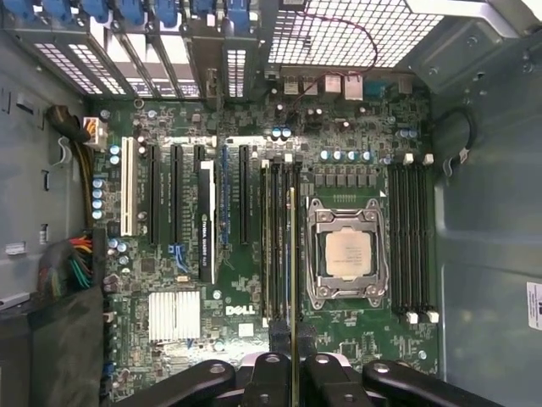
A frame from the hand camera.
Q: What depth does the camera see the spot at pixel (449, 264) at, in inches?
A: 12.2 inches.
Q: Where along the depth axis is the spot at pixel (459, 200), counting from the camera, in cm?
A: 30.1 centimeters.
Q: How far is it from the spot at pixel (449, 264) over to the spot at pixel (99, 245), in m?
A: 0.314 meters.
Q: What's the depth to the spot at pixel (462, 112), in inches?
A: 11.1 inches.
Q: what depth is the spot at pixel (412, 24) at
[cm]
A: 22.7 centimeters.
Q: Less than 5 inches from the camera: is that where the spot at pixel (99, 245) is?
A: No.
